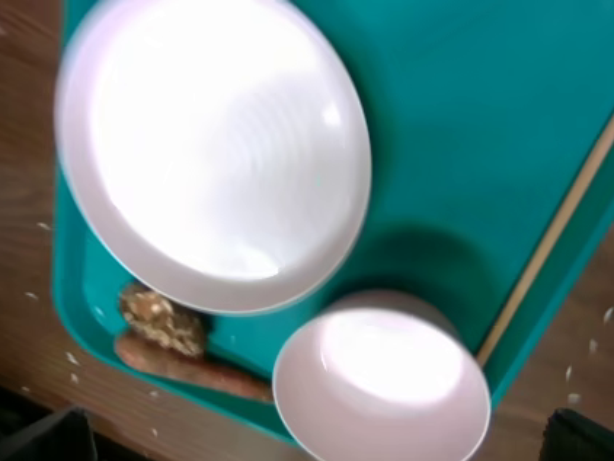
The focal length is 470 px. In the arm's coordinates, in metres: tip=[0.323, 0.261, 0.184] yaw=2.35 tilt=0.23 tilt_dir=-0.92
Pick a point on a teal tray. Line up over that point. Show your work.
Teal tray: pixel (492, 79)
Where the gripper would land: (396, 195)
Gap right in the image ≈ 0.043 m
Gap up in the image ≈ 0.062 m
Image right, in the arm's axes = (cos(yaw), sin(yaw)) = (cos(2.35), sin(2.35)) = (-0.703, 0.711)
Image up, in the arm's axes = (-sin(yaw), cos(yaw)) = (-0.711, -0.703)
Move = gap right × image right + gap up × image up = 0.043 × (-0.703, 0.711) + 0.062 × (-0.711, -0.703) = (-0.074, -0.013) m
Target = tip + move = (0.323, 0.261) + (-0.074, -0.013) = (0.249, 0.248) m
Length of the move = √((-0.074)² + (-0.013)²) = 0.075 m
Lined up already (within 0.02 m)? 0.075 ≥ 0.02, so no
